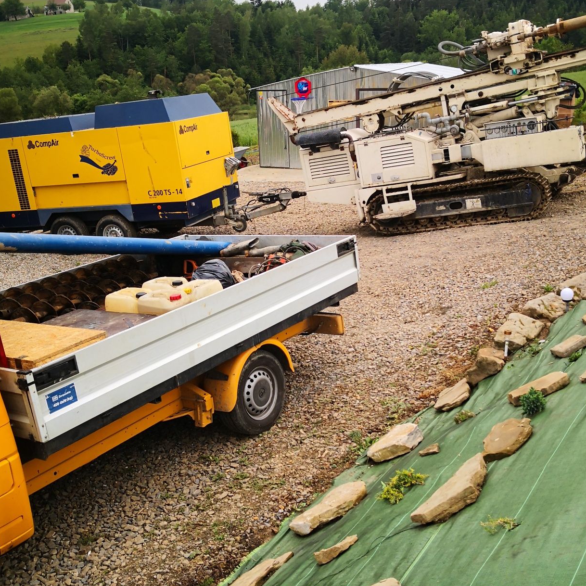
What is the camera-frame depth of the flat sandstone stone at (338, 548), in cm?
429.7
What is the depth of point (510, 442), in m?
4.80
